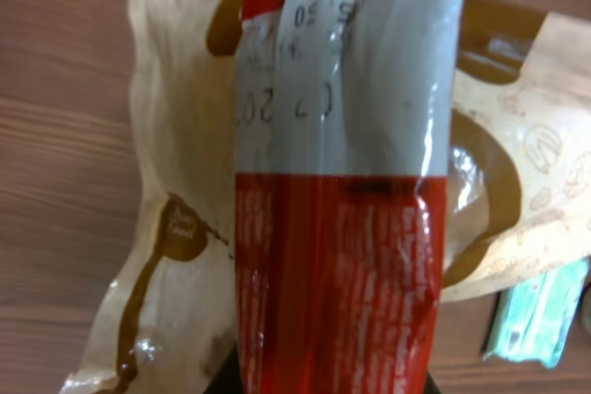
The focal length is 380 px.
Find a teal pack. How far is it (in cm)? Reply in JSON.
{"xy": [538, 305], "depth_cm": 36.8}
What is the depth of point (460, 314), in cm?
38.2
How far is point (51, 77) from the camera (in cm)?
29.8
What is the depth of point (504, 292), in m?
0.375
